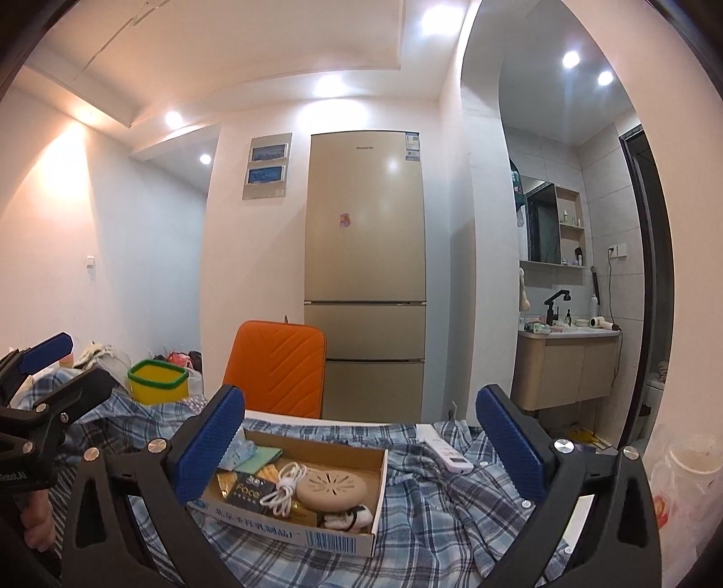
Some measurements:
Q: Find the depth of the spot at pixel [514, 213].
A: 1.174 m
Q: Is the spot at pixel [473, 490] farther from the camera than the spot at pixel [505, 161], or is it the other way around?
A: the spot at pixel [505, 161]
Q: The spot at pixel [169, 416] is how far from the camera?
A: 0.402 m
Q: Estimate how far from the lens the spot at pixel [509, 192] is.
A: 1.171 m
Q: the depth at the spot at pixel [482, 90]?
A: 1.097 m
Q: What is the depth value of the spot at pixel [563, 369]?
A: 1.160 m
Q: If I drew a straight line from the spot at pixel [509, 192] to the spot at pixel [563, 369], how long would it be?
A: 0.965 m
